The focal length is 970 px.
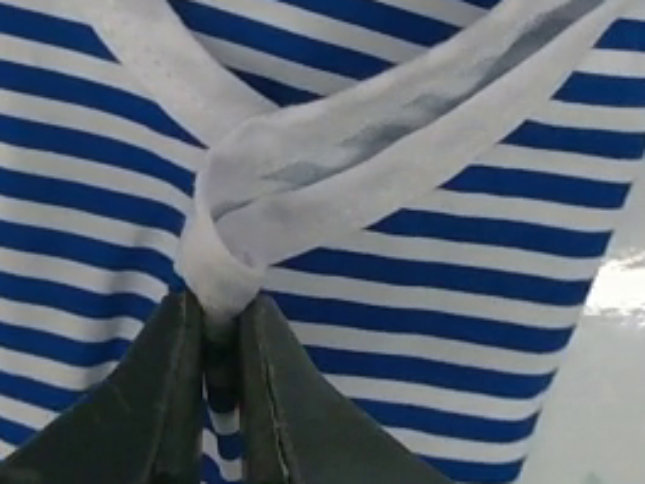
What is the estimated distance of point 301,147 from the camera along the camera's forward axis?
0.17 metres

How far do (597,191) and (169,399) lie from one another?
107 millimetres

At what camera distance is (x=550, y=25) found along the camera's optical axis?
16.6 cm

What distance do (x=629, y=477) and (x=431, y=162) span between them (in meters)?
0.08

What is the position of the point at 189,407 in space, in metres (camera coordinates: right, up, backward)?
(-0.017, -0.020, -0.119)

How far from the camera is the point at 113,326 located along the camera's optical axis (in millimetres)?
188

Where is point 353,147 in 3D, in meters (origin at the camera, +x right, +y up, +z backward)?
(0.005, 0.017, -0.170)

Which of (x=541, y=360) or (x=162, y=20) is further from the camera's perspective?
(x=541, y=360)

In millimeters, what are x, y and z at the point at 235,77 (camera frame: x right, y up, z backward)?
(-16, 30, -172)

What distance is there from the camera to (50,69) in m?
0.17

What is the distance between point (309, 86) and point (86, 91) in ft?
0.13

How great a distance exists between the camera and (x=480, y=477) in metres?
0.20

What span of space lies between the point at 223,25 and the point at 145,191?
3.4cm

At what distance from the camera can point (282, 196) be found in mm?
169

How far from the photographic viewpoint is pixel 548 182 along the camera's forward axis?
17.9 cm

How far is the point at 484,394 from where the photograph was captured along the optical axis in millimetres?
195

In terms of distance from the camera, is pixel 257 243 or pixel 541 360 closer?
pixel 257 243

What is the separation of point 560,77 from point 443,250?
0.04 metres

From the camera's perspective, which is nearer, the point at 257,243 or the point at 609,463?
the point at 257,243

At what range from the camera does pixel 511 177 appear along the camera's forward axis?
178 millimetres

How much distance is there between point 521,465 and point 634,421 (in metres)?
0.02
